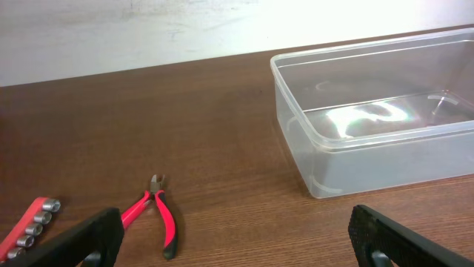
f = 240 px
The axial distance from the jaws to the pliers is one hundred fifty-four millimetres.
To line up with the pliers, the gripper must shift left.
